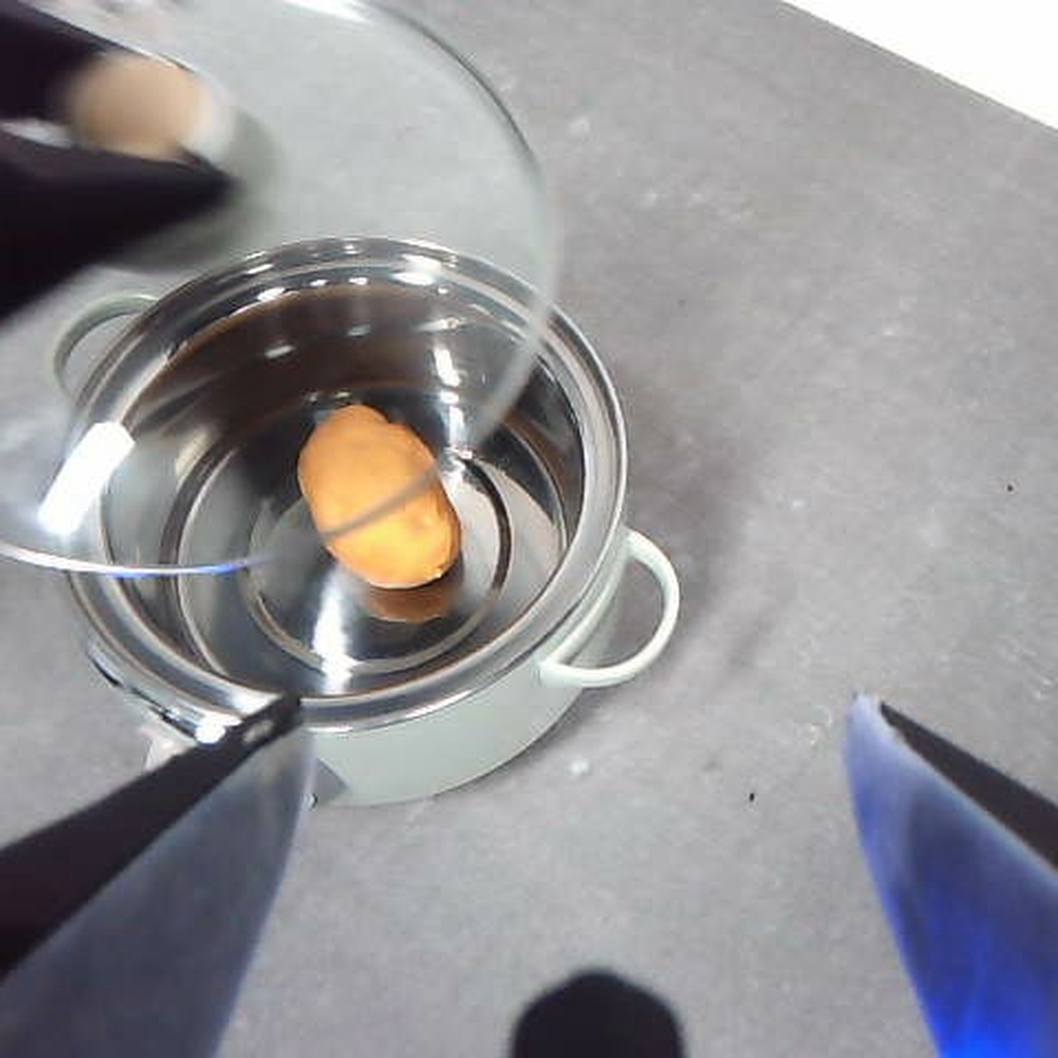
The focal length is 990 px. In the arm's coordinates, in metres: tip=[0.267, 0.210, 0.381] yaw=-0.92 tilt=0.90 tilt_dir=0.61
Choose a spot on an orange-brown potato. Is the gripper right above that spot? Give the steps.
Orange-brown potato: pixel (382, 497)
Going straight down, the gripper lands at: (521, 986)
Offset right in the image ≈ -0.072 m
Offset up in the image ≈ 0.186 m
Image right, in the arm's axes = (cos(yaw), sin(yaw)) = (cos(-0.92), sin(-0.92)) = (0.606, -0.796)
Image up, in the arm's axes = (-sin(yaw), cos(yaw)) = (0.796, 0.606)
Move = offset right × image right + offset up × image up = -0.072 × (0.606, -0.796) + 0.186 × (0.796, 0.606) = (0.104, 0.170) m
Target = tip + move = (0.267, 0.210) + (0.104, 0.170) = (0.371, 0.380) m
Distance to move = √(0.104² + 0.170²) = 0.199 m
Lined up (within 0.02 m)? 0.199 ≥ 0.02, so no
